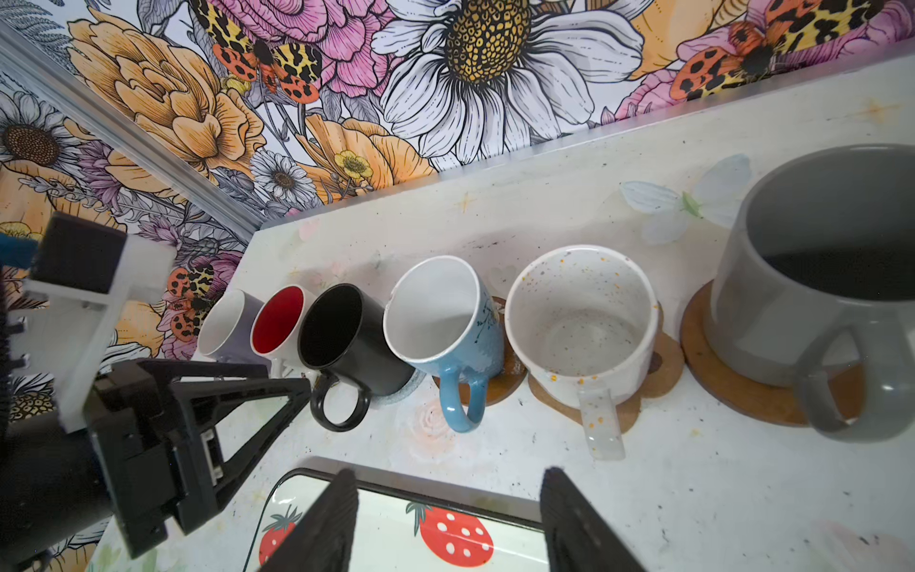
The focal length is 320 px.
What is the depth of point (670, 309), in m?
0.271
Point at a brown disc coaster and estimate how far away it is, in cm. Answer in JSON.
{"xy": [764, 402], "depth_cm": 21.4}
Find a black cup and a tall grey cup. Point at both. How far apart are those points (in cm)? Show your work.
Black cup: at (354, 360), depth ≈ 28.5 cm
Tall grey cup: at (811, 308), depth ≈ 13.8 cm
Offset across the image ≈ 24.4 cm
Depth offset = 28.5 - 13.8 = 14.7 cm
Total distance = √(offset across the image² + depth offset²) = √(24.4² + 14.7²) = 28.5 cm
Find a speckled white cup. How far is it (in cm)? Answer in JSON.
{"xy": [583, 302], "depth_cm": 26.7}
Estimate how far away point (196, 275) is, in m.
0.668
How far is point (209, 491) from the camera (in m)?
0.163
